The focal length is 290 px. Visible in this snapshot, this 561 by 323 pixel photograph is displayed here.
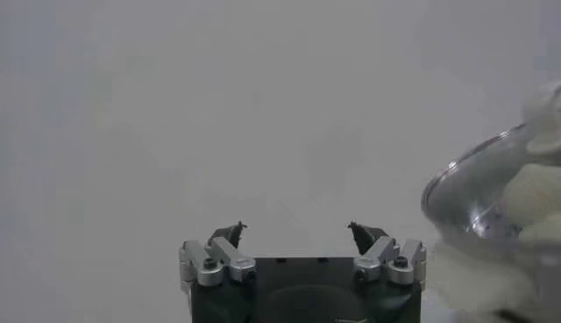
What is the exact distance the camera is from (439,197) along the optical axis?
0.312 meters

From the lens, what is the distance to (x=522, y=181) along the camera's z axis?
0.301 metres

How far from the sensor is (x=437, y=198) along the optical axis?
1.017 ft

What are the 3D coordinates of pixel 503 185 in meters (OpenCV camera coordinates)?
(0.262, 0.027, 0.338)

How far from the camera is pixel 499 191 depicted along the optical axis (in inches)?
13.26

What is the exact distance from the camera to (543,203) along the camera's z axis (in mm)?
280

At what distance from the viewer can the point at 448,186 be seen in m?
0.325

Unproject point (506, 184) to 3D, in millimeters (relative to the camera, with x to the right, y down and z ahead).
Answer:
(264, 26, 335)

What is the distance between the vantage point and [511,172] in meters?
0.341

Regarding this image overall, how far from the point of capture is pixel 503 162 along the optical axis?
1.127 feet

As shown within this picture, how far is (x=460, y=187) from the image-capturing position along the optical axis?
33.5 centimetres

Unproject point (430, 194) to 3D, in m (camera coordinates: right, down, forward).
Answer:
(0.158, 0.034, 0.305)
